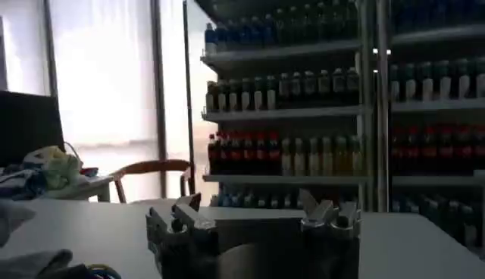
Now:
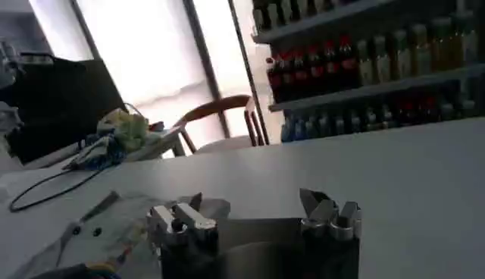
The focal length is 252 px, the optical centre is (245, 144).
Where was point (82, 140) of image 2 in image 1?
[2, 168]
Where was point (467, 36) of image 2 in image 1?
[355, 154]
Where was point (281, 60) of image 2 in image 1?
[221, 138]
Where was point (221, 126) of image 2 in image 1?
[160, 186]
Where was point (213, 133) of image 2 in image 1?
[149, 191]
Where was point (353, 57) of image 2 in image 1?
[278, 150]
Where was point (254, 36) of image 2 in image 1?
[203, 114]
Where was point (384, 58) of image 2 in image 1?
[300, 157]
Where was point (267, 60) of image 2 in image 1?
[211, 135]
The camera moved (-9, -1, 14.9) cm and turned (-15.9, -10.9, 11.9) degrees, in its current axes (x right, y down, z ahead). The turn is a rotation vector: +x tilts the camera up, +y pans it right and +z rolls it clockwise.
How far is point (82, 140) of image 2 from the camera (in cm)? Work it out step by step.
Match in image 1: (2, 168)
Lens distortion: small
With the camera's turn undone = (2, 168) rotated by (15.9, 10.9, -11.9) degrees = (84, 138)
Shift in x = 84 - 82 = 2 px, too small to triangulate
Depth by eye ≈ 108.4 cm
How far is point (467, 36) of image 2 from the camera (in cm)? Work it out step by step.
Match in image 1: (355, 154)
Lens distortion: small
With the camera's turn undone = (355, 154) rotated by (15.9, 10.9, -11.9) degrees = (416, 48)
Shift in x = 416 - 467 = -51 px
Pixels from centre = 416 - 245 = 171 px
Depth = (focal length · move right - pixels from centre · move ahead) / shift = (252 · (-9) - 171 · 14.9) / (-51) = (-2268 - 2547.9) / (-51) = -4815.9 / (-51) = 94.4 cm
